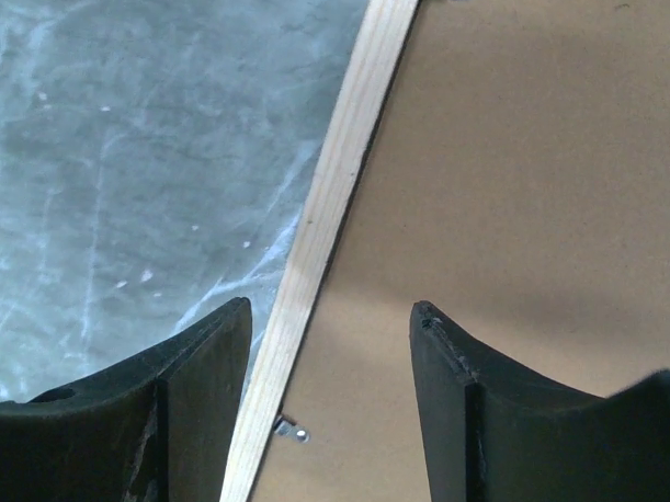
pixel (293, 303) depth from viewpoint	19.6 cm
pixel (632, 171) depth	16.6 cm
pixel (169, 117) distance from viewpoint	19.1 cm
